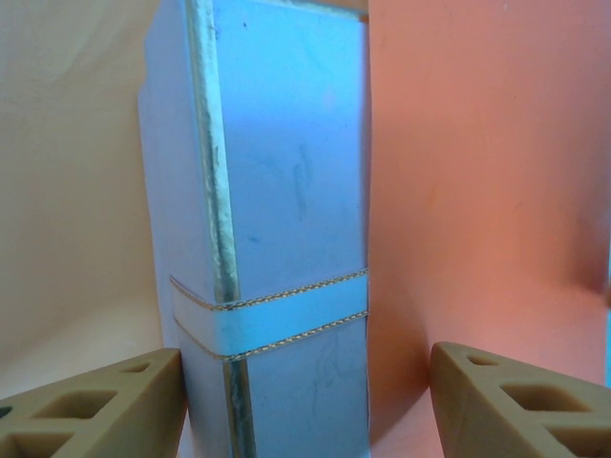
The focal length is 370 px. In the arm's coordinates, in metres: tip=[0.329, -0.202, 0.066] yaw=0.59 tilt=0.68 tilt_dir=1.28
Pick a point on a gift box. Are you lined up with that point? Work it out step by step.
Gift box: pixel (253, 99)
Spot straight below the gripper: (304, 362)
Gap right in the picture ≈ -0.023 m
Gap up in the picture ≈ 0.057 m
Picture right, in the arm's axes = (cos(yaw), sin(yaw)) = (cos(0.59), sin(0.59)) = (0.831, 0.556)
Picture up, in the arm's axes = (-sin(yaw), cos(yaw)) = (-0.556, 0.831)
Move = gap right * picture right + gap up * picture up = -0.023 * (0.831, 0.556) + 0.057 * (-0.556, 0.831) = (-0.051, 0.035) m
New position = tip + move = (0.329, -0.202) + (-0.051, 0.035) = (0.278, -0.167) m
Distance to move = sqrt((-0.051)^2 + 0.035^2) = 0.062 m
Lined up (within 0.02 m)? 0.062 >= 0.02, so no
